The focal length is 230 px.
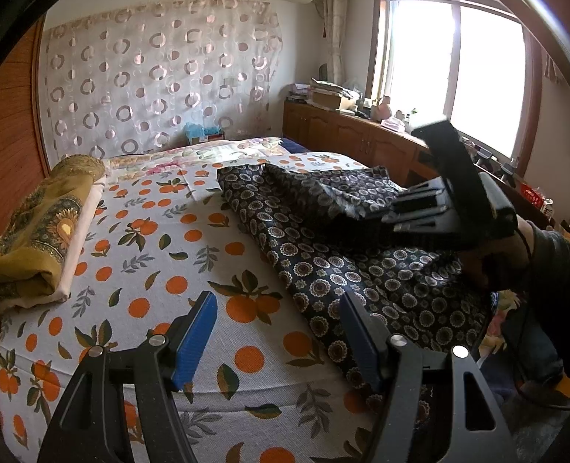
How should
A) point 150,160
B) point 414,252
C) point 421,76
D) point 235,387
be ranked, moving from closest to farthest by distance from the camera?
point 235,387 < point 414,252 < point 150,160 < point 421,76

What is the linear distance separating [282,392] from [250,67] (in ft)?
7.46

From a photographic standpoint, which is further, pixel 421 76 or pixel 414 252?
pixel 421 76

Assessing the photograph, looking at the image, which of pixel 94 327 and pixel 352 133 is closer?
pixel 94 327

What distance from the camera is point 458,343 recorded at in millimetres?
129

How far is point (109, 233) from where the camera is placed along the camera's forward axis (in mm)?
220

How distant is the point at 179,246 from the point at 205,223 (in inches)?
1.86

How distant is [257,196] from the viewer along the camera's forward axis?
0.26 metres

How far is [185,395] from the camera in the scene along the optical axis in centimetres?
10.7

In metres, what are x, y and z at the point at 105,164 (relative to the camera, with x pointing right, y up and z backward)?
(-0.998, 0.387, -0.953)

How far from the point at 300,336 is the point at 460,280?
172 millimetres

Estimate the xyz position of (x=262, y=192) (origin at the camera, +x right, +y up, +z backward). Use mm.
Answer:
(-27, 46, -269)

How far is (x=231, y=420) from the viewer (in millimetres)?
100

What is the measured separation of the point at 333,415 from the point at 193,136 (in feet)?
6.60

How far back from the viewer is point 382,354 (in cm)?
6.7

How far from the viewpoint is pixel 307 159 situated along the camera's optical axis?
0.47 meters

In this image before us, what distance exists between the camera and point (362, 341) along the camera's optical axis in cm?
7.9

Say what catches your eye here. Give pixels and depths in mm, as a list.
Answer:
- bed (142, 250): 207 mm
